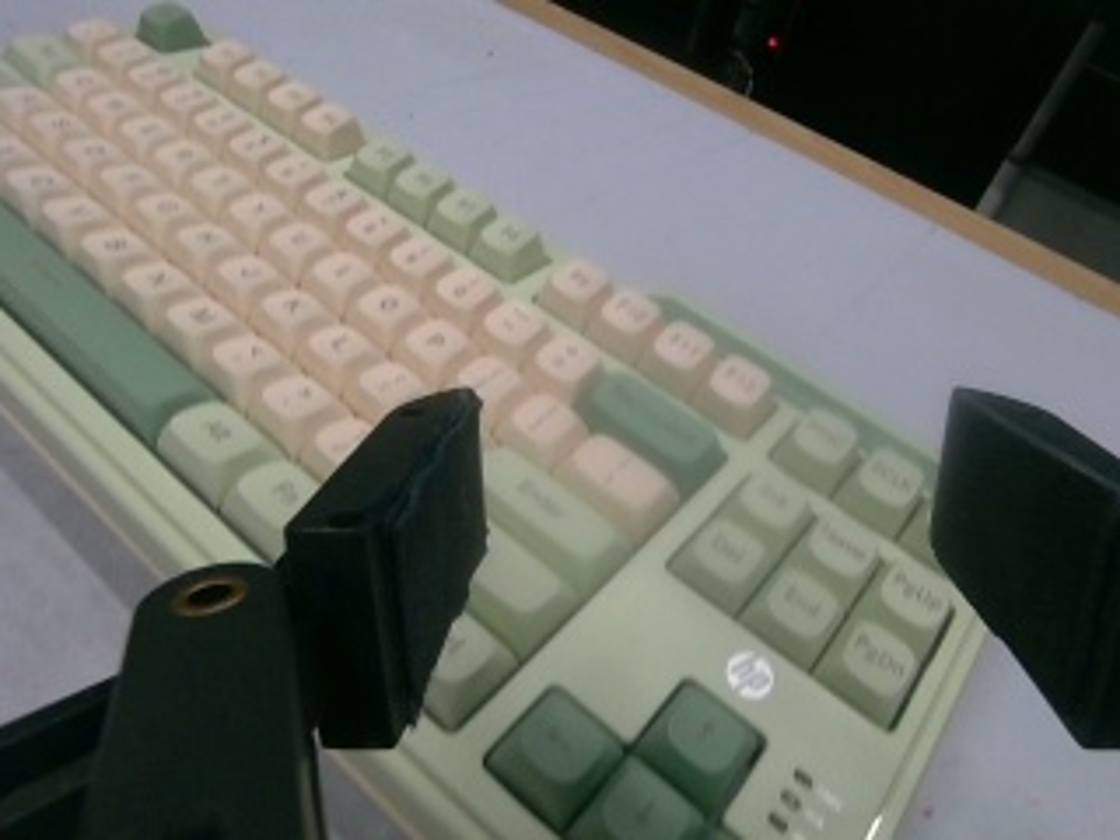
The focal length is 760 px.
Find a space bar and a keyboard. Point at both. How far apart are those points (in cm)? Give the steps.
Space bar: pixel (106, 351), depth ≈ 17.4 cm
Keyboard: pixel (211, 274), depth ≈ 20.2 cm
Difference in the image plane ≈ 2.4 cm
Depth difference = 20.2 - 17.4 = 2.8 cm
Distance = sqrt(difference in the image plane^2 + depth difference^2) = sqrt(2.4^2 + 2.8^2) = 3.7 cm
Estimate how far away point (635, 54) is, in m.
0.551
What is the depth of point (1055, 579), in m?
0.079
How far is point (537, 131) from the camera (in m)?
0.378
